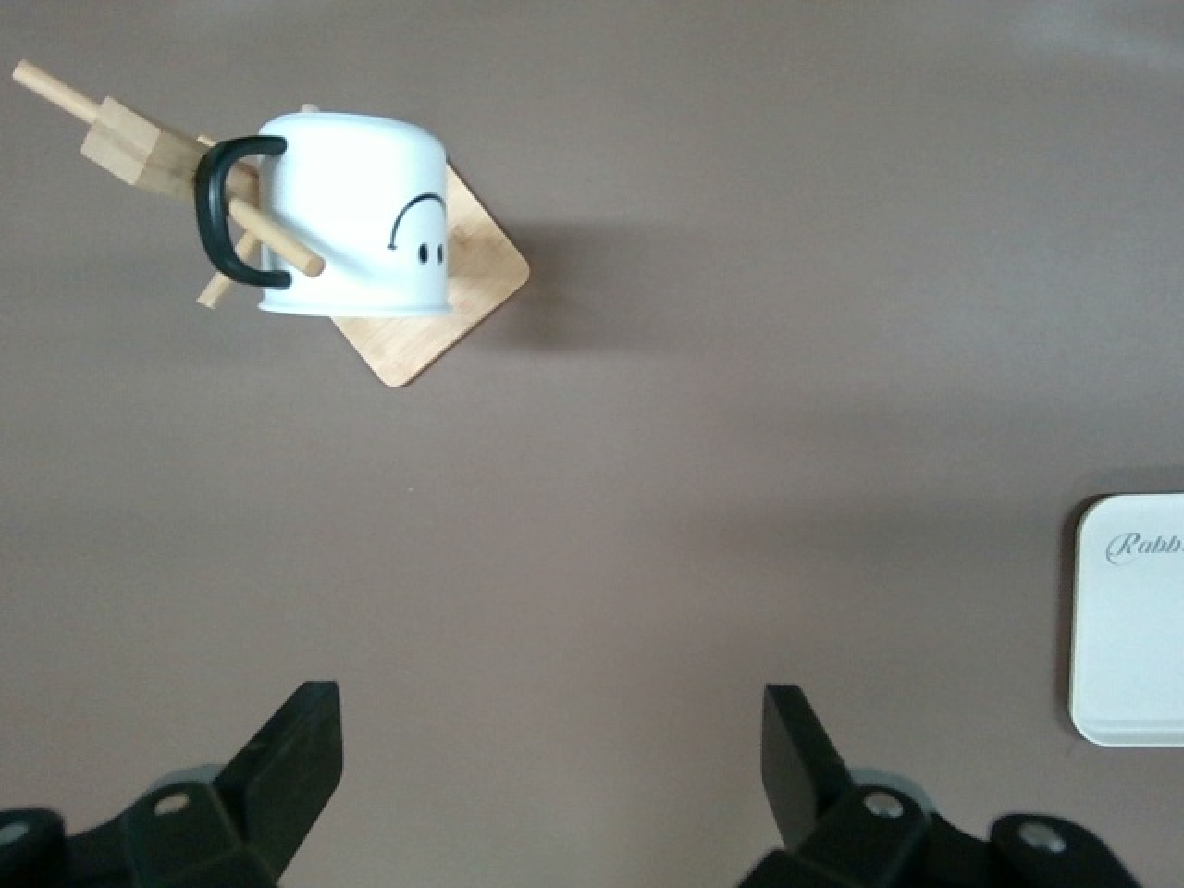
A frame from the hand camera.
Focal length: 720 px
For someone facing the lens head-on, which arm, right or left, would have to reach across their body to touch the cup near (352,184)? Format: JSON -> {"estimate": "left"}
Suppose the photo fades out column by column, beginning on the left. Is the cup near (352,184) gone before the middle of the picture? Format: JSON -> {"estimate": "yes"}
